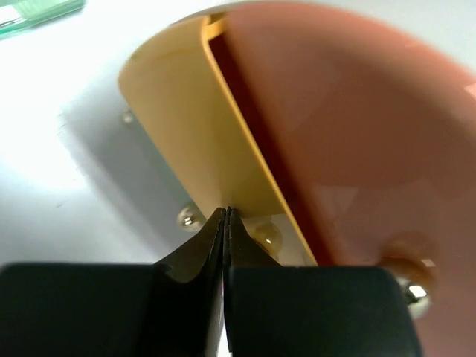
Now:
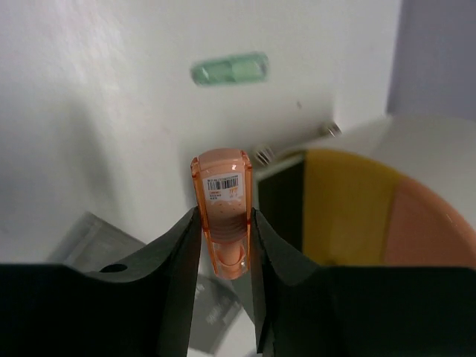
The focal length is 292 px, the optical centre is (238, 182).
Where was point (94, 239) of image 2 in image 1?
out of view
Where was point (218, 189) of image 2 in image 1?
moved
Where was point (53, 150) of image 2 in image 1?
out of view
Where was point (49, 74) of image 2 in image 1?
out of view
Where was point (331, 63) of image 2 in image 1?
out of view
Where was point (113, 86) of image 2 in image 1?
out of view
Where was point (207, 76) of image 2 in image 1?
out of view
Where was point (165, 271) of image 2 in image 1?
on the gripper
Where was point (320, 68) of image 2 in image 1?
out of view
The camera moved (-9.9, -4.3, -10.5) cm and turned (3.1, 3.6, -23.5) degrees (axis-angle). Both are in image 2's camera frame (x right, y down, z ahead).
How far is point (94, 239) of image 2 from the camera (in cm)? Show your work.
Same point in image 1: out of view, so can't triangulate
Estimated depth ≈ 25.5 cm
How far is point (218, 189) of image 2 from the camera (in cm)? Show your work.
Same point in image 1: it moved, so can't triangulate
Estimated depth ≈ 13.0 cm
